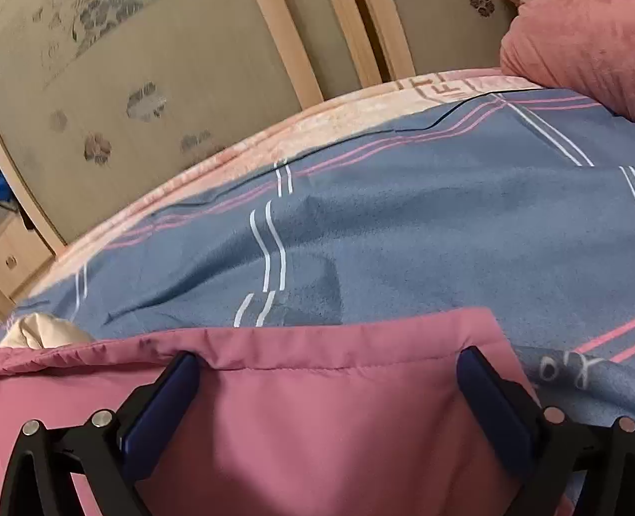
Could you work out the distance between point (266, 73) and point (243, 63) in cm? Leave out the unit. 5
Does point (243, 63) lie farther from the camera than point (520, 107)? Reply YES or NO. YES
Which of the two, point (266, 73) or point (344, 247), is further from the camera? point (266, 73)
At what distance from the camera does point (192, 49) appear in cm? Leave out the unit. 48
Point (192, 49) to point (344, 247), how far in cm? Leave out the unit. 57
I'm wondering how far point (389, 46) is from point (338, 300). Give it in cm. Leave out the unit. 64
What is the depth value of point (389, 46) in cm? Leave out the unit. 55
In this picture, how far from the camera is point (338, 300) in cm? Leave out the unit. 16
